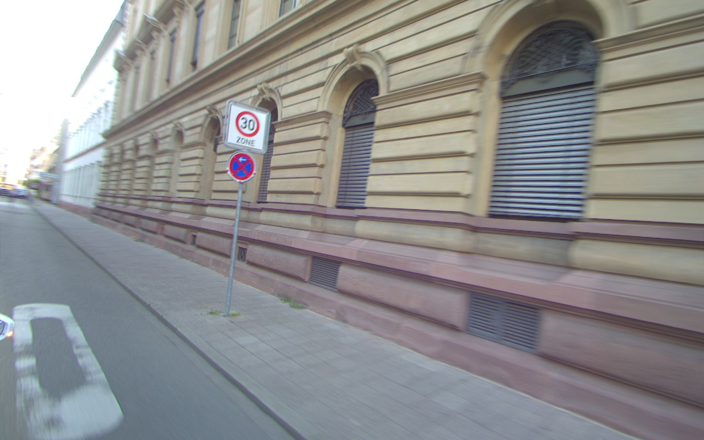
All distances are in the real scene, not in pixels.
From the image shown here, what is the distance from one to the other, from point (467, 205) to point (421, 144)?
1.15 m

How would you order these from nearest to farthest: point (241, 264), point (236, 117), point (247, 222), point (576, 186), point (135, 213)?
point (576, 186) → point (236, 117) → point (241, 264) → point (247, 222) → point (135, 213)

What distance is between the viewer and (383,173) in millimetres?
5919

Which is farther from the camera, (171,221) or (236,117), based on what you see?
(171,221)

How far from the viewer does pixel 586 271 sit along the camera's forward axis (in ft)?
12.1

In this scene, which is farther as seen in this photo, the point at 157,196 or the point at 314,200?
the point at 157,196

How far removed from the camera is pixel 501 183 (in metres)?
4.94

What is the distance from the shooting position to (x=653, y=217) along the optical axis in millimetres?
3385

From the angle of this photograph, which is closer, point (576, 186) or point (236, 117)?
point (576, 186)

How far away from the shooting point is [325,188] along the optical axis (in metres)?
7.36

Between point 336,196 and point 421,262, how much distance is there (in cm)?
302

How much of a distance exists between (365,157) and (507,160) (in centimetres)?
277

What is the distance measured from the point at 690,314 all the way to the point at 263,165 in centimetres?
879

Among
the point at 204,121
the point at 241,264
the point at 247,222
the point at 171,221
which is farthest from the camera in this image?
the point at 171,221

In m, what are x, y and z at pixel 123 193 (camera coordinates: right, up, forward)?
(-12.64, 1.91, 19.86)

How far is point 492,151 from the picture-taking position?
5.01m

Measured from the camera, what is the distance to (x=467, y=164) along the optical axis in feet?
15.9

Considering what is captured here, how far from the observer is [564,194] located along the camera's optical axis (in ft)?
14.3

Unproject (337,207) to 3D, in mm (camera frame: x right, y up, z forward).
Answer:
(-336, 440, 7406)

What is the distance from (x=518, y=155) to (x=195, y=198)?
10244 mm

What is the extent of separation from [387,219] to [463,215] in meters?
1.36

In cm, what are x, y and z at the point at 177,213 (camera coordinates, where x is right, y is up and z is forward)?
(-617, 56, 1268)

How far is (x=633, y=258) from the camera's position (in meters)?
3.39
